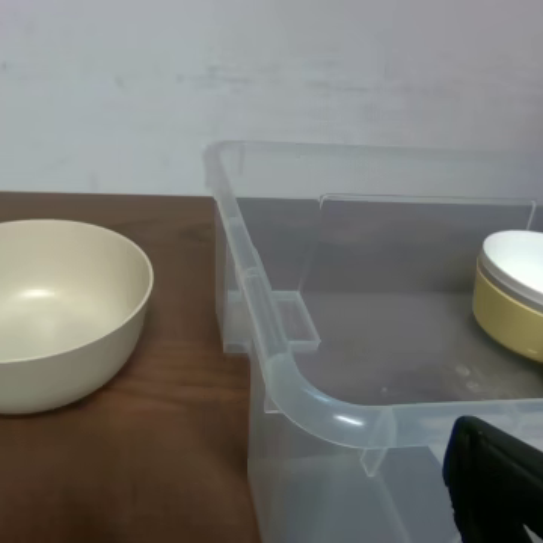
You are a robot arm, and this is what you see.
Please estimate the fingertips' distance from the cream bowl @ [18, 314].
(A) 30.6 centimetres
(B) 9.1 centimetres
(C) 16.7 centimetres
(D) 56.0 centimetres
A
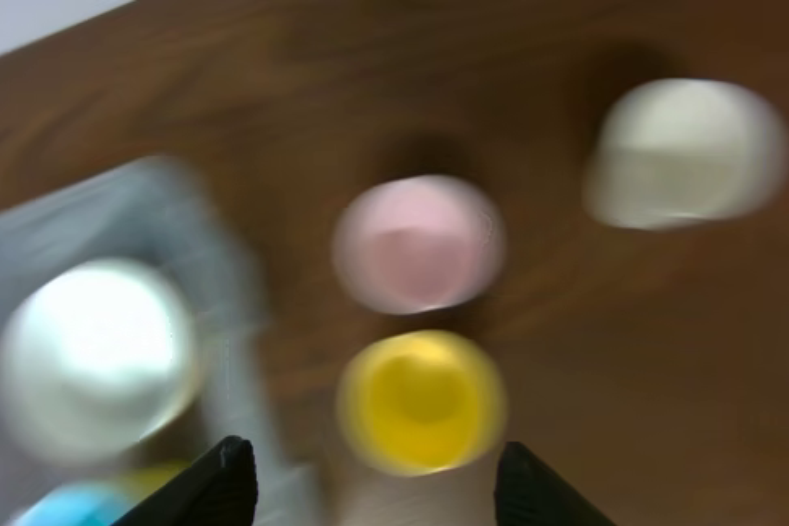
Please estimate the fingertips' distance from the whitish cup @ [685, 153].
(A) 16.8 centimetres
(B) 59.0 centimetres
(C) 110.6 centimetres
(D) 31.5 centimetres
D
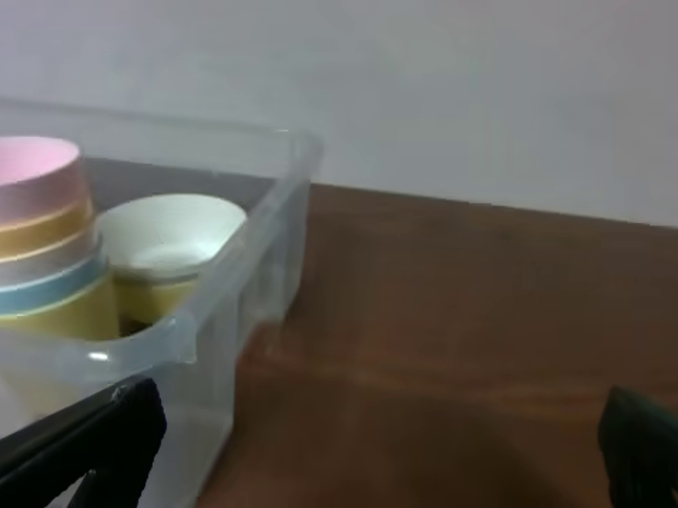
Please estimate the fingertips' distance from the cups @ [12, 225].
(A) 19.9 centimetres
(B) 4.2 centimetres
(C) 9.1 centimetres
A
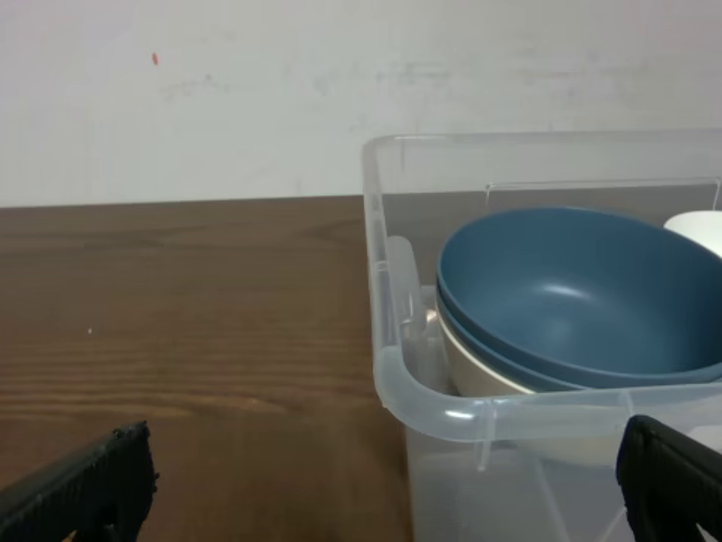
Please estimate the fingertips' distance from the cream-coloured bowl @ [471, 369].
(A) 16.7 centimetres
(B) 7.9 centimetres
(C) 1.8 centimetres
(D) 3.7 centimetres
A
